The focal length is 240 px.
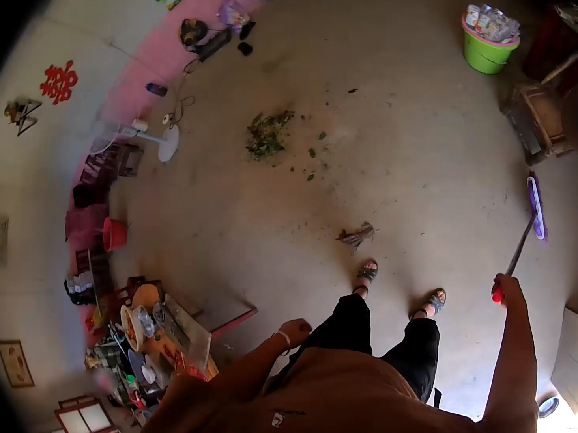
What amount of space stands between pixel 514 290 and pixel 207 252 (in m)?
1.87

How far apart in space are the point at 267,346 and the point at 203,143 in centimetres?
193.4

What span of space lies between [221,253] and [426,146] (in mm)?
1543

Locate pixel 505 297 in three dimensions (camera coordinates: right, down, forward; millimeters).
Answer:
(488, 186, 365)

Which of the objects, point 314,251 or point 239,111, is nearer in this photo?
point 314,251

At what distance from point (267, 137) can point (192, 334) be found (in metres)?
1.30

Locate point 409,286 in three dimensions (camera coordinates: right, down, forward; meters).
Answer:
(0.599, 0.354, 1.075)

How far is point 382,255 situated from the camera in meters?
1.18

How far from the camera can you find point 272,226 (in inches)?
60.93

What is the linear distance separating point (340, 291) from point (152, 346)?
1.24m

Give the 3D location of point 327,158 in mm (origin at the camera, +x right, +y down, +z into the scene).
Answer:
(221, -344, 1393)

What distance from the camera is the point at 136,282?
2.45 m

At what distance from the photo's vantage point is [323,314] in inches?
51.11

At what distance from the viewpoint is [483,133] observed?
3.117ft

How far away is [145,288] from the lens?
129.1 centimetres

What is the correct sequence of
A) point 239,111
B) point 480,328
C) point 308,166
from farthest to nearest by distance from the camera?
point 239,111, point 308,166, point 480,328

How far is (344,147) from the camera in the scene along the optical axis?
133.2 cm

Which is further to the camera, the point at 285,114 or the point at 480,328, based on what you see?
the point at 285,114

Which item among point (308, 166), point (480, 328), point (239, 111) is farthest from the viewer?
point (239, 111)

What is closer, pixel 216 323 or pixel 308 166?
pixel 308 166

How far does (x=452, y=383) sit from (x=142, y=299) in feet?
6.13

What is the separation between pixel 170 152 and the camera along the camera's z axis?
219.1cm

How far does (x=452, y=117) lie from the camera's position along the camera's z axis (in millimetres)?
1066
